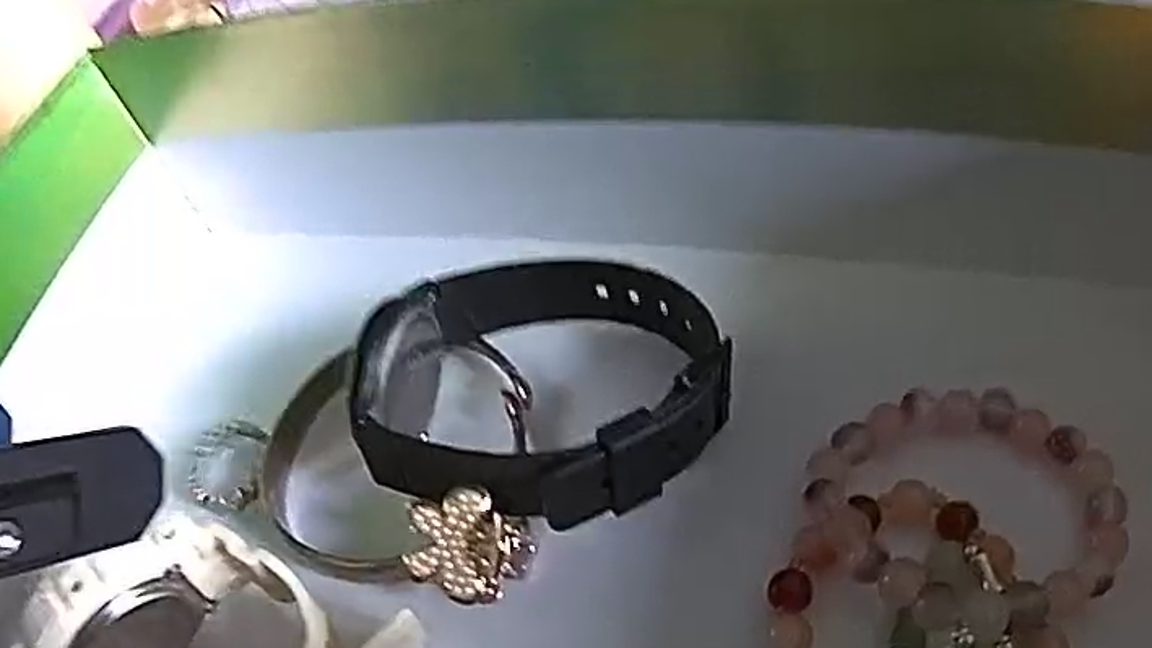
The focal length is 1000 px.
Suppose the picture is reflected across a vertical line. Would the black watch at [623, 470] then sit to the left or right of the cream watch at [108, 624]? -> left
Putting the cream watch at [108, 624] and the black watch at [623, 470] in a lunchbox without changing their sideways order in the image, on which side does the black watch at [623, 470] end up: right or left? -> right
